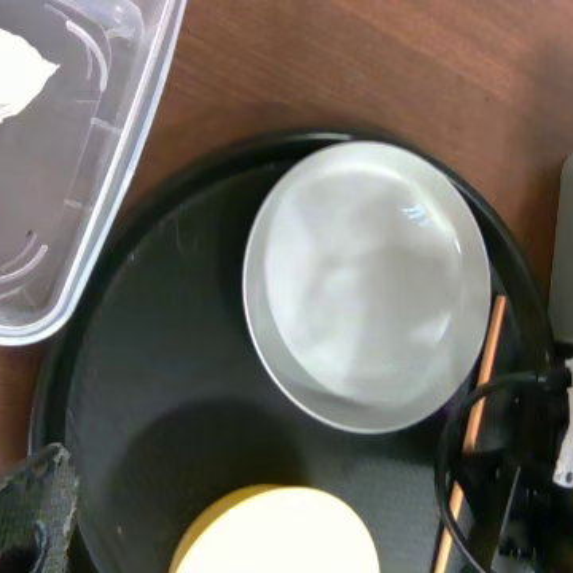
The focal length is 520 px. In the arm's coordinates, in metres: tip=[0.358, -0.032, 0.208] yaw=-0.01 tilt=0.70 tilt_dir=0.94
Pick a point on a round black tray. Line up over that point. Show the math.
Round black tray: at (174, 419)
Spot straight below the gripper: (158, 377)
Gap right in the picture ≈ 0.010 m
Gap up in the picture ≈ -0.024 m
Picture right, in the arm's axes = (cos(yaw), sin(yaw)) = (cos(-0.01), sin(-0.01)) = (1.000, -0.010)
Picture up, in the arm's axes = (-sin(yaw), cos(yaw)) = (0.010, 1.000)
Move = gap right × picture right + gap up × picture up = 0.010 × (1.000, -0.010) + (-0.024) × (0.010, 1.000) = (0.010, -0.024) m
Target = tip + move = (0.358, -0.032) + (0.010, -0.024) = (0.368, -0.056) m
Length of the move = √(0.010² + (-0.024)²) = 0.026 m
Already lined up (within 0.02 m)? 0.026 ≥ 0.02, so no
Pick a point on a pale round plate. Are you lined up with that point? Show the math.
Pale round plate: at (368, 271)
Spot straight below the gripper: (158, 377)
Gap right in the picture ≈ 0.135 m
Gap up in the picture ≈ 0.069 m
Picture right, in the arm's axes = (cos(yaw), sin(yaw)) = (cos(-0.01), sin(-0.01)) = (1.000, -0.010)
Picture up, in the arm's axes = (-sin(yaw), cos(yaw)) = (0.010, 1.000)
Move = gap right × picture right + gap up × picture up = 0.135 × (1.000, -0.010) + 0.069 × (0.010, 1.000) = (0.136, 0.068) m
Target = tip + move = (0.358, -0.032) + (0.136, 0.068) = (0.494, 0.036) m
Length of the move = √(0.136² + 0.068²) = 0.152 m
Lined up (within 0.02 m)? 0.152 ≥ 0.02, so no
